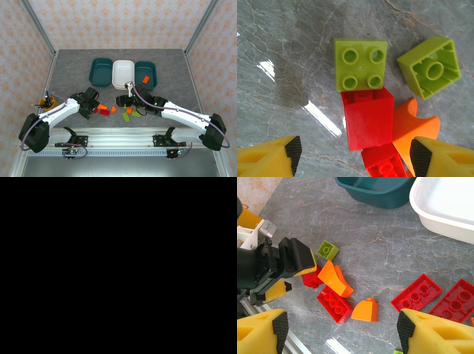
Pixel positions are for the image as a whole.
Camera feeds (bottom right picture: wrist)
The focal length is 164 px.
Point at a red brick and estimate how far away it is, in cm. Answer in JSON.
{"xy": [336, 304], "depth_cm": 27.6}
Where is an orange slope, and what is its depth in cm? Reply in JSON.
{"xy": [366, 310], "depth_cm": 23.9}
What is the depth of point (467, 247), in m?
0.23
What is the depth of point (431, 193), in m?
0.28
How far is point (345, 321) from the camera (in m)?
0.28
